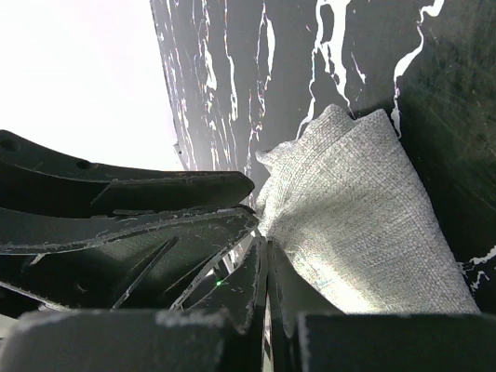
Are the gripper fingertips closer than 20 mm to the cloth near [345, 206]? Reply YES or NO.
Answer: NO
